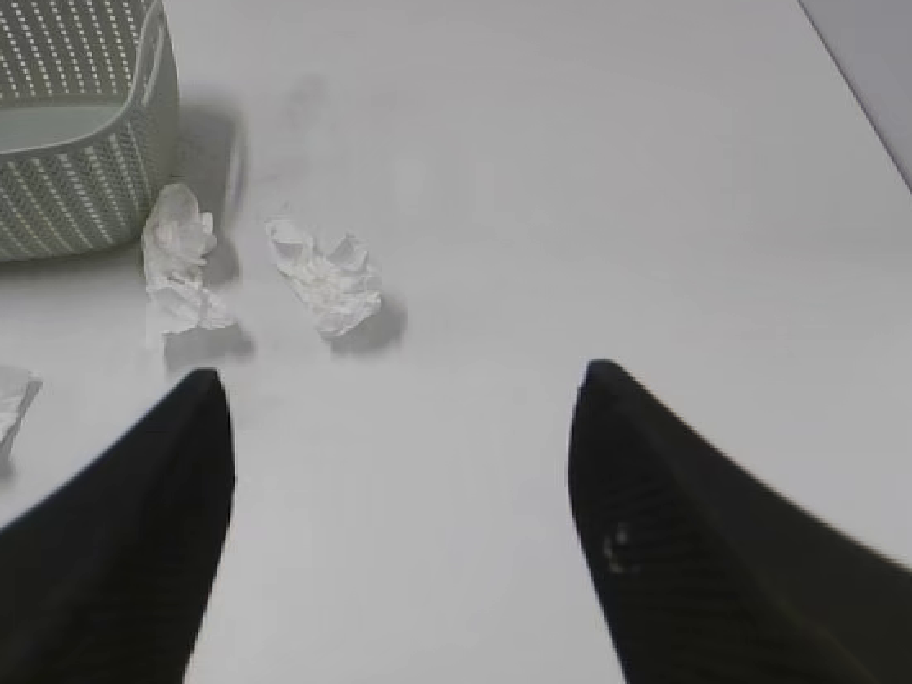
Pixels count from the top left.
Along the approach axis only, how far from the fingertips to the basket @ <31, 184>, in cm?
25.3
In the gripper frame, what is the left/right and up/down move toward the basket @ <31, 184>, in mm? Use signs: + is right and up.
-164, -47
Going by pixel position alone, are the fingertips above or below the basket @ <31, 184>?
below
